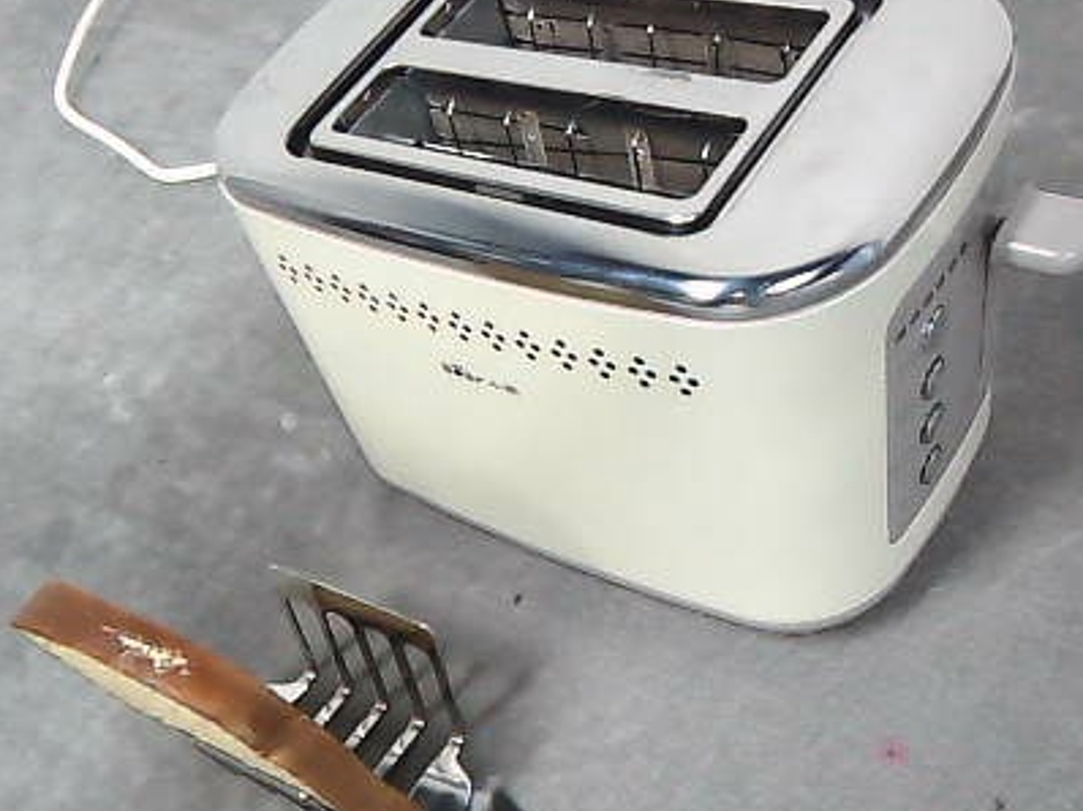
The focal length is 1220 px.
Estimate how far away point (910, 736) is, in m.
0.43
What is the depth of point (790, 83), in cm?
35.8
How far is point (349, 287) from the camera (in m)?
0.42
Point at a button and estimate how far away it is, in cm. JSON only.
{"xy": [1051, 227], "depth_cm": 36.7}
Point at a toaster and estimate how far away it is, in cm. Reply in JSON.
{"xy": [643, 346], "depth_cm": 35.3}
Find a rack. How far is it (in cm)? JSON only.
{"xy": [374, 676], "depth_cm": 49.5}
